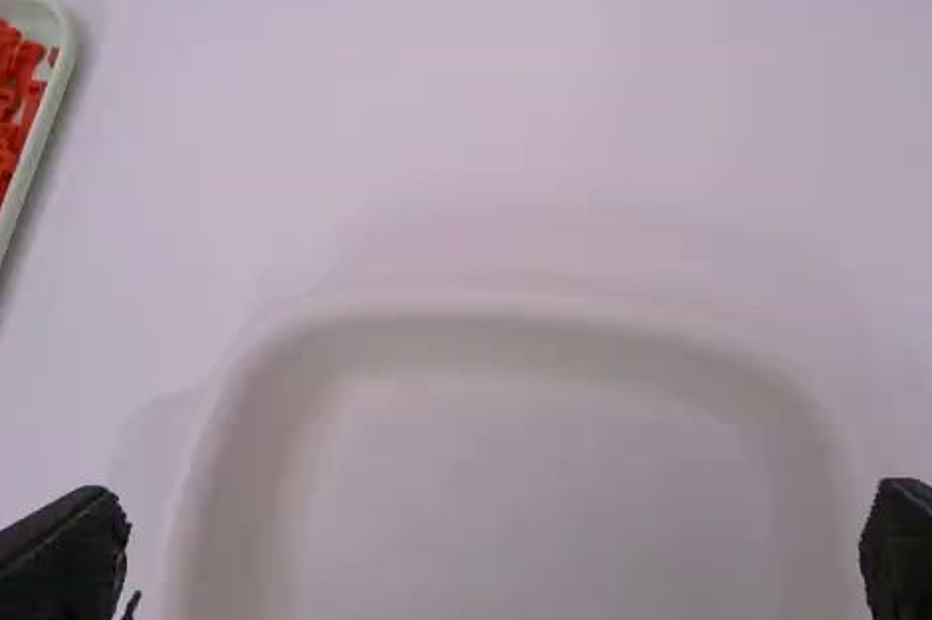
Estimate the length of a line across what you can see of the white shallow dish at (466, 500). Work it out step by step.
Actual size ≈ 18.4 cm
Opposite edges: (179, 500), (835, 500)
Apparent size = 835 - 179 = 656 px
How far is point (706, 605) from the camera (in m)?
0.225
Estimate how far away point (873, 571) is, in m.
0.094
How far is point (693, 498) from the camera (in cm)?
23.7
